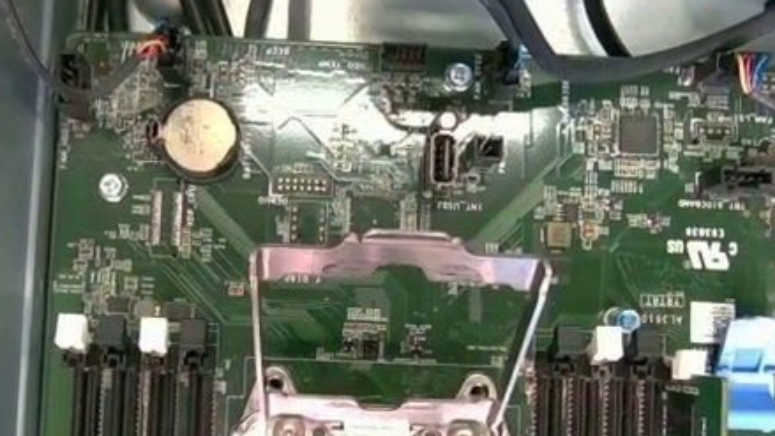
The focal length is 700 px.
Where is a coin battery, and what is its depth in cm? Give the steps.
Pixel: (200, 136)
Endpoints: (200, 97), (200, 180)
Span in the image = 180 − 97 = 83 px
Physical span ≈ 2.2 cm
Depth = focal length × physical span ÷ span in the image = 700 × 2.2 ÷ 83 = 18.6 cm
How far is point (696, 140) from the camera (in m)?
0.198
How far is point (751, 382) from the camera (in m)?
0.192
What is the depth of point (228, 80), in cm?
19.5
